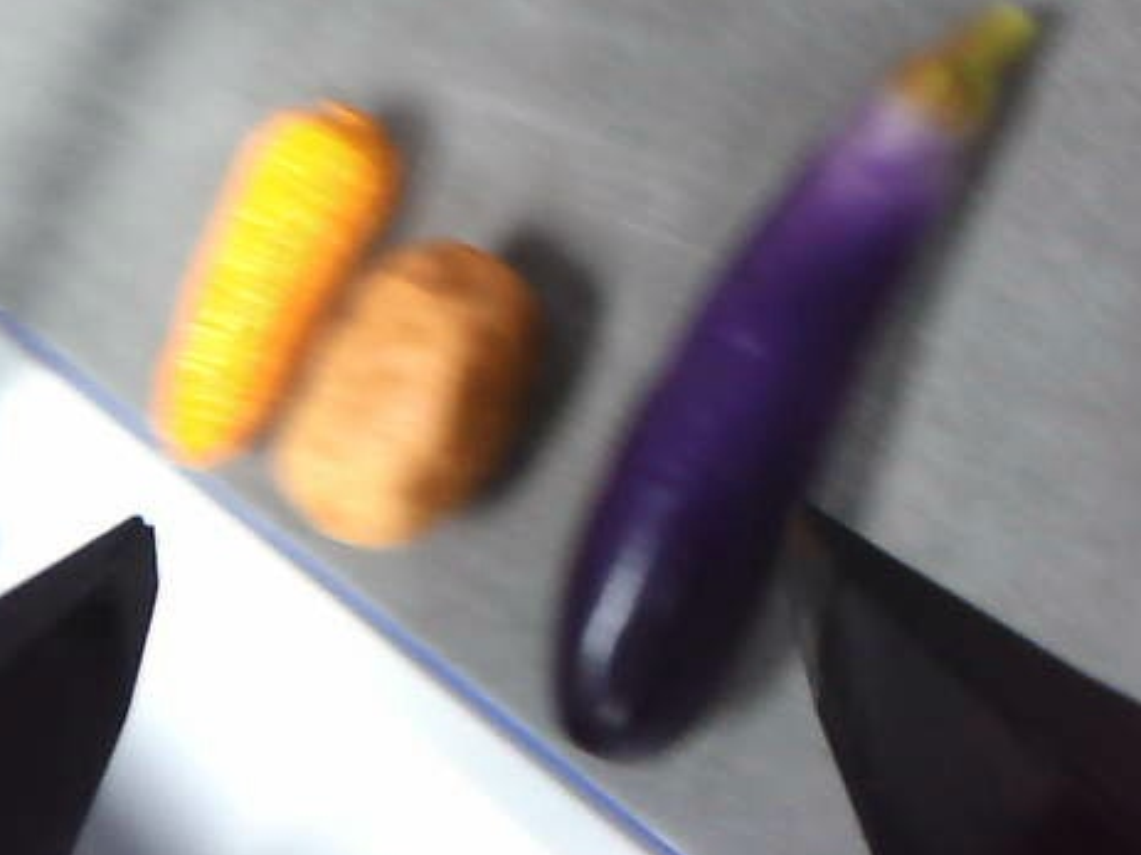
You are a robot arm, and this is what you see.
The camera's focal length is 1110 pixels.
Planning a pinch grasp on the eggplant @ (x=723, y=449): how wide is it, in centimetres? 3.8
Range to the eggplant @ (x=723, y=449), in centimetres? 25.1
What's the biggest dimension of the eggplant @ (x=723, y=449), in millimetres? 180
